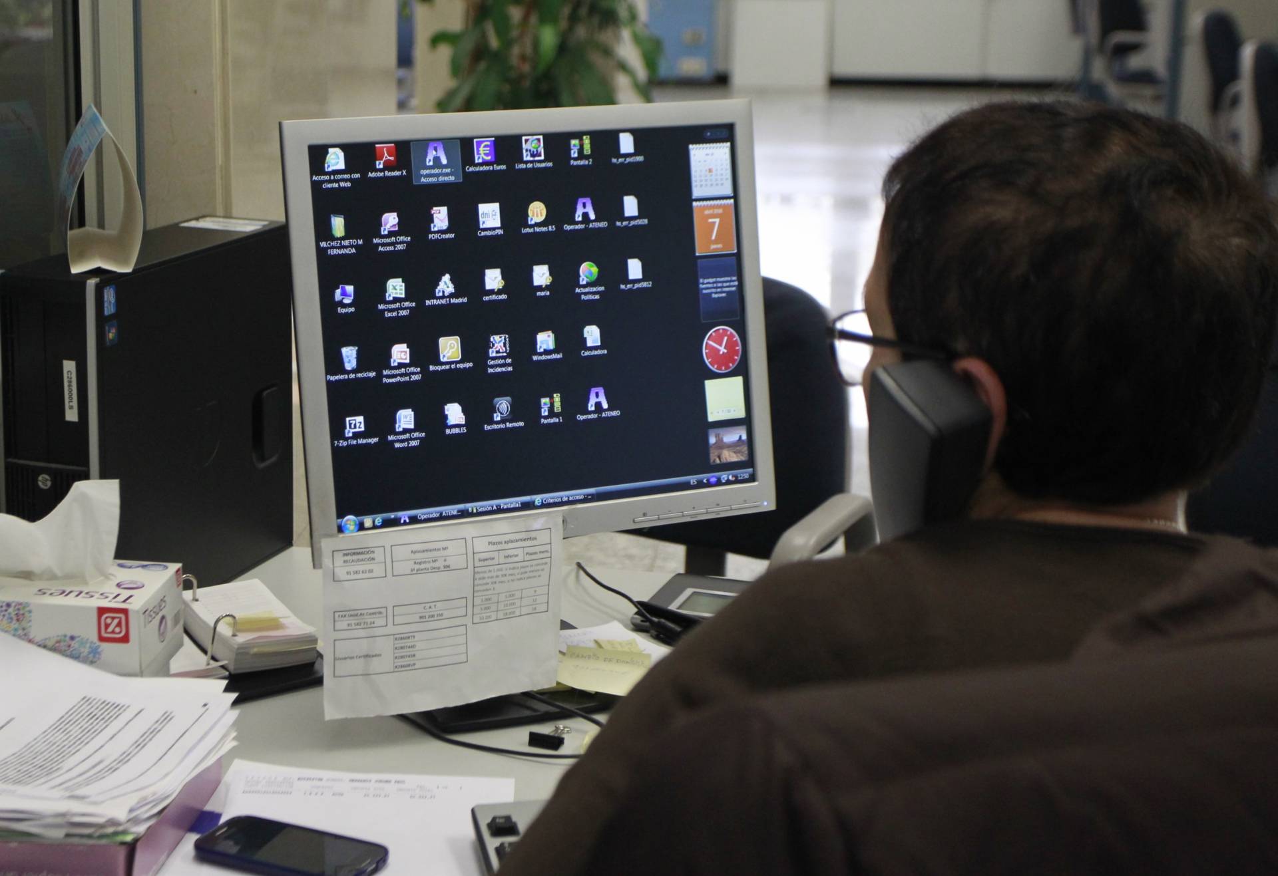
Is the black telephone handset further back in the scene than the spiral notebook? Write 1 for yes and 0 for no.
0
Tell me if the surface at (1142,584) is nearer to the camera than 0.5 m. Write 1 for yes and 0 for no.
0
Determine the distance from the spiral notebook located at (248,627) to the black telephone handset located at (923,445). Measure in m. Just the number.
0.72
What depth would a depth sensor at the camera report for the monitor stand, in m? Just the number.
1.66
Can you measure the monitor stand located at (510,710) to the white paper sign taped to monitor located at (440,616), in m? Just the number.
0.11
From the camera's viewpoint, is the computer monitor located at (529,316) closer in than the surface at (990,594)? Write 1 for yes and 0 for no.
0
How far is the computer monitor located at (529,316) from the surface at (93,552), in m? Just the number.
0.39
